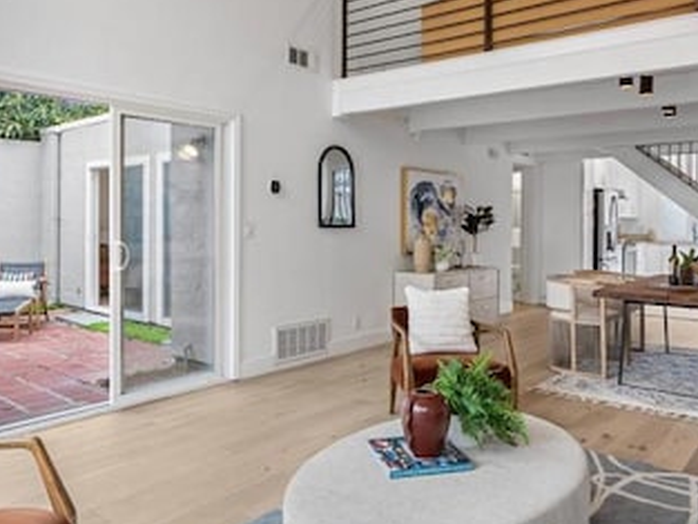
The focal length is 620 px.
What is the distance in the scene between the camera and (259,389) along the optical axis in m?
5.01

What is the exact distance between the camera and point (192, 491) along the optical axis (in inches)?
125

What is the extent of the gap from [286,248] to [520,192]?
19.2 feet

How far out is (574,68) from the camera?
14.4 ft

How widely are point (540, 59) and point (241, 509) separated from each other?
11.9 ft

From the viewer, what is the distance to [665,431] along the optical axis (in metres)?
4.10

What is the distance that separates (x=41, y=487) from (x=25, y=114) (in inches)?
343

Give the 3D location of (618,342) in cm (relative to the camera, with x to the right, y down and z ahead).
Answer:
(224, 64, 533)

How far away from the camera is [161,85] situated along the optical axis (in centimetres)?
454

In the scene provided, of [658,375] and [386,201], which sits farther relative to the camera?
[386,201]

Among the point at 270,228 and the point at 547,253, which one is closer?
the point at 270,228

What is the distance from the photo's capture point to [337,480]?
7.20 ft

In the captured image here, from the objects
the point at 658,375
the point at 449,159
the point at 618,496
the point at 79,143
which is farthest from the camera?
the point at 79,143

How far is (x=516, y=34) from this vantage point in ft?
16.1

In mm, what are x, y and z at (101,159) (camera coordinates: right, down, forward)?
(-3405, -1431, 8387)

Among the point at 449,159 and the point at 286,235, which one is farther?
the point at 449,159

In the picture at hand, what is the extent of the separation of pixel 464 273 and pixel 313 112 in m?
2.60

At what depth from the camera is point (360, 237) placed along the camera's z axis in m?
6.45

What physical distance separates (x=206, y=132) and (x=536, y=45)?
2.68 meters

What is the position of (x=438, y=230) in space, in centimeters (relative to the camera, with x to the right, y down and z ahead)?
(106, -40, 749)

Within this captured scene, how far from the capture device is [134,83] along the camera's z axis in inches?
172

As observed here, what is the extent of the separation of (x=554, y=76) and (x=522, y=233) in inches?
237

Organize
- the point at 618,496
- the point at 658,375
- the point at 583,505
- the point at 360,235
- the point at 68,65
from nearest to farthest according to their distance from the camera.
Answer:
the point at 583,505
the point at 618,496
the point at 68,65
the point at 658,375
the point at 360,235
